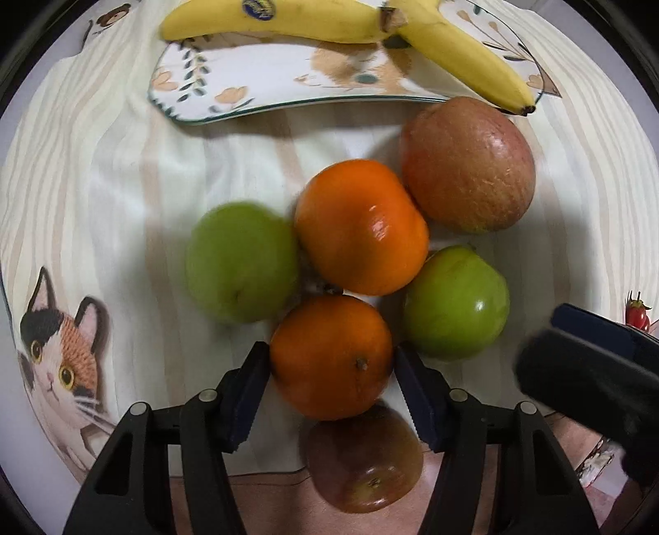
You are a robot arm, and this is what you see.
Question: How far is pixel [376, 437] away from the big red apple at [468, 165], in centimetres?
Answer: 11.6 centimetres

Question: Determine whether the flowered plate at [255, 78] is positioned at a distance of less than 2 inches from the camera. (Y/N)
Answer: N

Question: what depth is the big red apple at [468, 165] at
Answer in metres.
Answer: 0.072 metres

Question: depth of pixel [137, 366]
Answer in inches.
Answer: 3.6 inches

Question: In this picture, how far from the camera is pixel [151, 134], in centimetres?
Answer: 9.5 centimetres

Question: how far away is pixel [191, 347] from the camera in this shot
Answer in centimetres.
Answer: 10.4 centimetres

